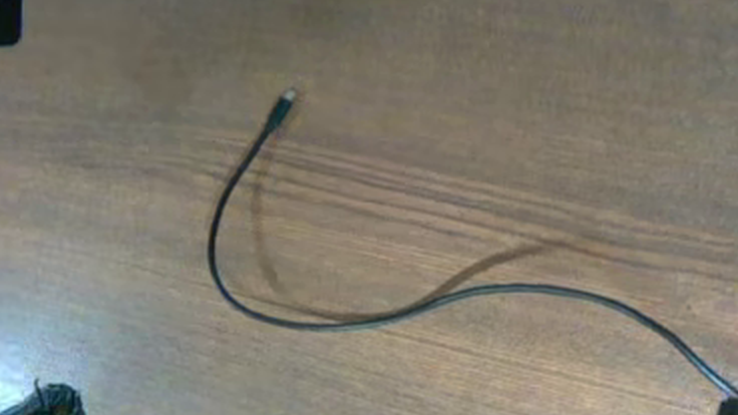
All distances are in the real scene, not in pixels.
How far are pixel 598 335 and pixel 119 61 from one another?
39.2 centimetres

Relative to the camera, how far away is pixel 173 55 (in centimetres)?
48.7

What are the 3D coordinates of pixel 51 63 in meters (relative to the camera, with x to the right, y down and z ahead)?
(-0.247, -0.113, 0.516)

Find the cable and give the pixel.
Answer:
(510,289)

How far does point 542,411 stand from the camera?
374 millimetres

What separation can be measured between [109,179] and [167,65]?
94 millimetres

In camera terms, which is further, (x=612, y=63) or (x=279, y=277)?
(x=279, y=277)

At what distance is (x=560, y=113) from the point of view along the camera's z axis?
401 mm

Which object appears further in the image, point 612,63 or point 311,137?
point 311,137

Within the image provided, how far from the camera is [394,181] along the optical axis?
423 mm

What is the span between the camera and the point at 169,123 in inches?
18.76

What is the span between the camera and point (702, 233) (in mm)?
367

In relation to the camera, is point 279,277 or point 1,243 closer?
point 279,277

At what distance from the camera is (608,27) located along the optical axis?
403mm

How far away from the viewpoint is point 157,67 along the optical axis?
1.603ft

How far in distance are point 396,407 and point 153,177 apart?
0.767 feet

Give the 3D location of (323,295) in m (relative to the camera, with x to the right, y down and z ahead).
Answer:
(-0.028, 0.056, 0.422)

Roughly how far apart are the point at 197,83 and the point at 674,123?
12.81 inches
